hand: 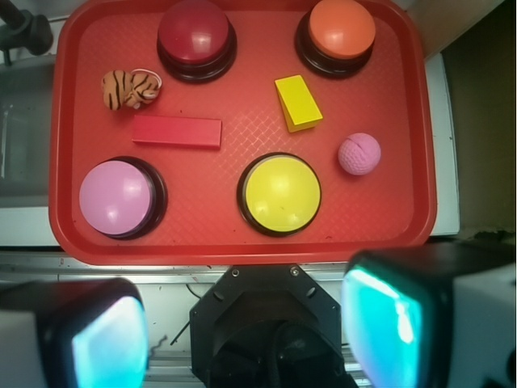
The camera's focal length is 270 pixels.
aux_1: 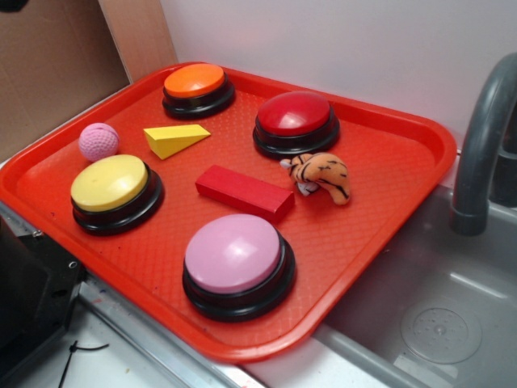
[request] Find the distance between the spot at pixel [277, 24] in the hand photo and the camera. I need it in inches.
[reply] about 11.8 inches
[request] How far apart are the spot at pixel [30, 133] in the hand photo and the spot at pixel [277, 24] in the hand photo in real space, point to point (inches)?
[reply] about 12.7 inches
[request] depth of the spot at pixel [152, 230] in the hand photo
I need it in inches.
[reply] about 11.2 inches
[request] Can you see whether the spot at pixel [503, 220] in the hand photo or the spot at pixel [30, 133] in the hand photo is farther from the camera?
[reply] the spot at pixel [30, 133] in the hand photo
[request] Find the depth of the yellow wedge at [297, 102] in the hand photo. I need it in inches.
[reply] about 10.8 inches
